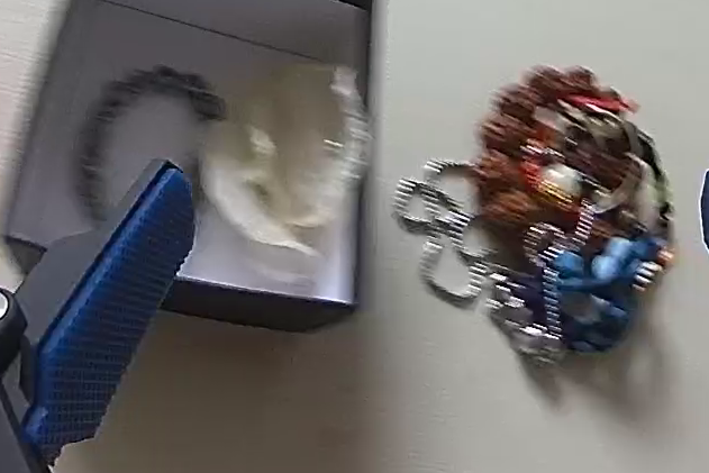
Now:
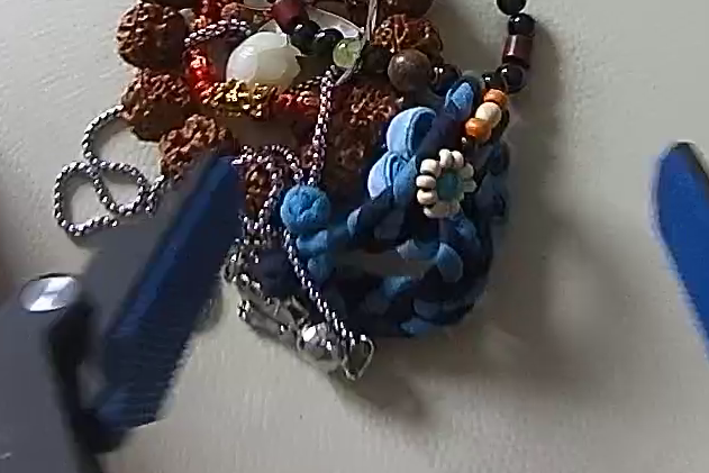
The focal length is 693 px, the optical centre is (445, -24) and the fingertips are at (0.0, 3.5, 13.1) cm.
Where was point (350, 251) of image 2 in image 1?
[575, 294]
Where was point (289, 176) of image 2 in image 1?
[562, 245]
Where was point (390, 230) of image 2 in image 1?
[597, 293]
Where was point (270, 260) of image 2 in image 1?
[527, 284]
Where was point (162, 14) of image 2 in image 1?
[519, 129]
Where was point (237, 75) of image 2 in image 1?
[554, 183]
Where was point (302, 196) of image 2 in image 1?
[573, 257]
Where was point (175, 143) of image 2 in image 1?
[510, 201]
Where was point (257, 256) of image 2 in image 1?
[519, 280]
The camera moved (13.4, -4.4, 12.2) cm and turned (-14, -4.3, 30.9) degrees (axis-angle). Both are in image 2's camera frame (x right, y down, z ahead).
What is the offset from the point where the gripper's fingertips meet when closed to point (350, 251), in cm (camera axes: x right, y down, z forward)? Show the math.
In image 1: (575, 294)
Lens distortion: too large to triangulate
Depth: about 14.0 cm
Right of the camera: about -2.1 cm
Down from the camera: about 5.9 cm
Offset = (right, down, depth) - fingertips = (-2.1, 5.9, 14.0) - (0.0, 3.5, 13.1) = (-2.1, 2.4, 0.9) cm
If I closed now, would that point be between the fingertips? no
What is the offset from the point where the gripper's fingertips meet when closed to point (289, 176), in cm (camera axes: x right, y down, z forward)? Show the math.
In image 1: (562, 245)
Lens distortion: too large to triangulate
Depth: about 14.8 cm
Right of the camera: about -3.5 cm
Down from the camera: about 4.5 cm
Offset = (right, down, depth) - fingertips = (-3.5, 4.5, 14.8) - (0.0, 3.5, 13.1) = (-3.5, 1.0, 1.7) cm
If I closed now, would that point be between the fingertips? maybe
